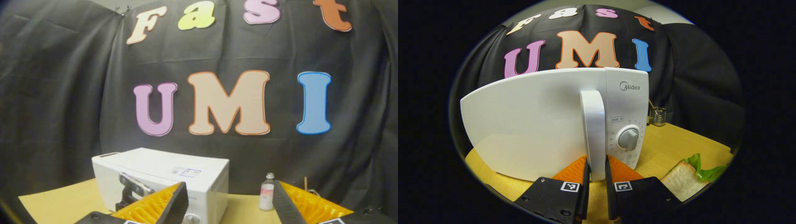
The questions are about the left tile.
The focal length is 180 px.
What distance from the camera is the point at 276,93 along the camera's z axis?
2.137ft

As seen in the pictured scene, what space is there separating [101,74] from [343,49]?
146.4cm

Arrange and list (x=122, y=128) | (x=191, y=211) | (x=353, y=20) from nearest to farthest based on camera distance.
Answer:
(x=191, y=211) < (x=353, y=20) < (x=122, y=128)

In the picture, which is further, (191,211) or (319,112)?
(319,112)

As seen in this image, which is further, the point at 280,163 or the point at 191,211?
the point at 280,163

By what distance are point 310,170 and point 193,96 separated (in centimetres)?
66.0

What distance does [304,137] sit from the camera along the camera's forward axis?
60.0 centimetres

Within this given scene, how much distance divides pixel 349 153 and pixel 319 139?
0.583 ft

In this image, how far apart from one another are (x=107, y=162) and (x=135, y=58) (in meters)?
0.733

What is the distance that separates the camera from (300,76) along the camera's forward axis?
0.611 meters

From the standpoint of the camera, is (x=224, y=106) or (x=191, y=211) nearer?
(x=191, y=211)

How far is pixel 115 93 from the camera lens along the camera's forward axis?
1.030 meters

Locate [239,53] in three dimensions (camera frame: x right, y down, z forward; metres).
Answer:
(0.176, -0.306, 0.721)

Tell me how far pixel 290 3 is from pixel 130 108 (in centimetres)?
111.4

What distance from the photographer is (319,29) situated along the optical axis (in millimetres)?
572

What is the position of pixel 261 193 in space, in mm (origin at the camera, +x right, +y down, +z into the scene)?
(226, 356, 557)

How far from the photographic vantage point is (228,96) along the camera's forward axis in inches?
28.70

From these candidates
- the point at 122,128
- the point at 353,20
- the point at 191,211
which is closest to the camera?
the point at 191,211

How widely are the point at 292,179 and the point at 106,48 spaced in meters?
1.484

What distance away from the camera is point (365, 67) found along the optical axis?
0.470m

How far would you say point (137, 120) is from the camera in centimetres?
93.9

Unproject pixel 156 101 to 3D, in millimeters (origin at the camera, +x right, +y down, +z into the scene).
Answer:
(-226, -60, 888)

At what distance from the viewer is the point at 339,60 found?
536 mm
